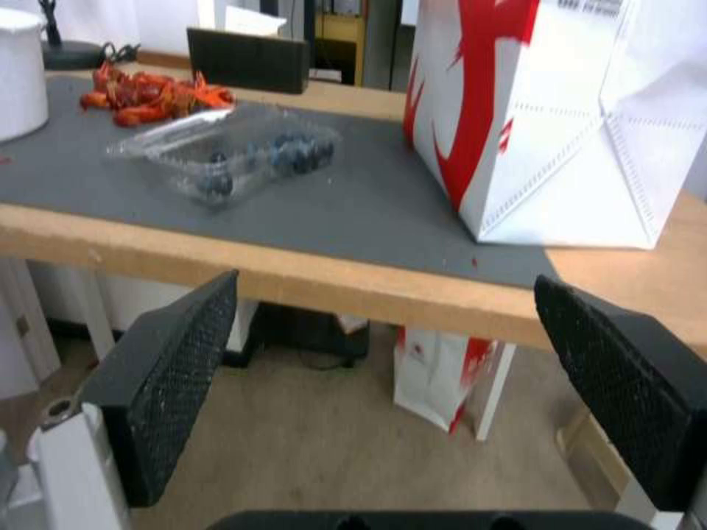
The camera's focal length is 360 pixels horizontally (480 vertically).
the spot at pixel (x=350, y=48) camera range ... 245 cm
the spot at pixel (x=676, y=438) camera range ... 7 cm
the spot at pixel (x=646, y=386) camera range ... 8 cm
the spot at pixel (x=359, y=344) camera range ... 130 cm
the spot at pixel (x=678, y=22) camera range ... 28 cm
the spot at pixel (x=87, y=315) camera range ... 113 cm
